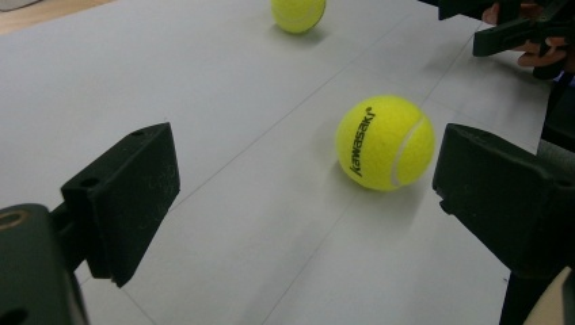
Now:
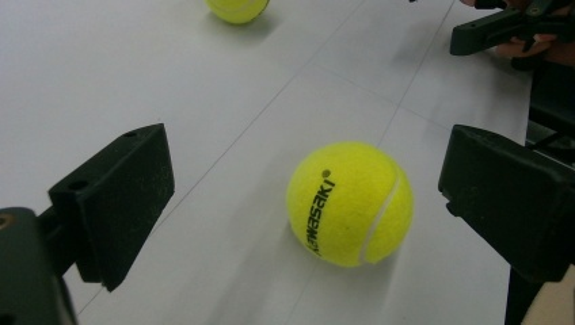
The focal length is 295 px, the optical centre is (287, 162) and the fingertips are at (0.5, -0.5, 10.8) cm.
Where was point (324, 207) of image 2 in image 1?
[367, 130]
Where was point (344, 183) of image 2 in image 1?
[382, 114]
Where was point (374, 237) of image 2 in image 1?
[404, 153]
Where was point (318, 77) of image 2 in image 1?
[359, 74]
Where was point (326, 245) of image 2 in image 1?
[366, 160]
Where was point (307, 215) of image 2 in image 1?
[353, 139]
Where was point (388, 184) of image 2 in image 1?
[415, 117]
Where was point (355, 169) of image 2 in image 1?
[391, 106]
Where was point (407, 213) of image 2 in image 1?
[429, 141]
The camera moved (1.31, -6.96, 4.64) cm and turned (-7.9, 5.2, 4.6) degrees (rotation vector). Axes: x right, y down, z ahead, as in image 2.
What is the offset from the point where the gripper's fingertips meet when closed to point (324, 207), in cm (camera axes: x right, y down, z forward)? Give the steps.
Match in image 1: (367, 130)
Lens distortion: small
Corrected for the turn = (367, 130) rotated by (7.9, -5.2, -4.6) degrees = (336, 84)
Disparity in y = 84 - 207 = -123 px
Pixels from centre = 84 - 162 = -78 px
Depth = (focal length * move down - pixels from centre * move ahead) / disparity = (295 * (-6.96) - (-78) * 4.64) / (-123) = (-2053.2 - (-361.92)) / (-123) = -1691.28 / (-123) = 13.8 cm
Right of the camera = (x - centre x) * depth / focal length = (324 - 287) * 13.8 / 295 = 1.7 cm
Down from the camera = (y - centre y) * depth / focal length = (207 - 162) * 13.8 / 295 = 2.1 cm
Offset = (right, down, depth) - fingertips = (1.7, 2.1, 13.8) - (0.5, -0.5, 10.8) = (1.2, 2.6, 3.0) cm
Between the fingers? no
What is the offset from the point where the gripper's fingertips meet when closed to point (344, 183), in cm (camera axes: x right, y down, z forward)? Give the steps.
Match in image 1: (382, 114)
Lens distortion: small
Corrected for the turn = (382, 114) rotated by (7.9, -5.2, -4.6) degrees = (350, 66)
Disparity in y = 66 - 183 = -117 px
Pixels from centre = 66 - 162 = -96 px
Depth = (focal length * move down - pixels from centre * move ahead) / disparity = (295 * (-6.96) - (-96) * 4.64) / (-117) = (-2053.2 - (-445.44)) / (-117) = -1607.76 / (-117) = 13.7 cm
Right of the camera = (x - centre x) * depth / focal length = (344 - 287) * 13.7 / 295 = 2.6 cm
Down from the camera = (y - centre y) * depth / focal length = (183 - 162) * 13.7 / 295 = 1.0 cm
Offset = (right, down, depth) - fingertips = (2.6, 1.0, 13.7) - (0.5, -0.5, 10.8) = (2.1, 1.5, 2.9) cm
Between the fingers? no
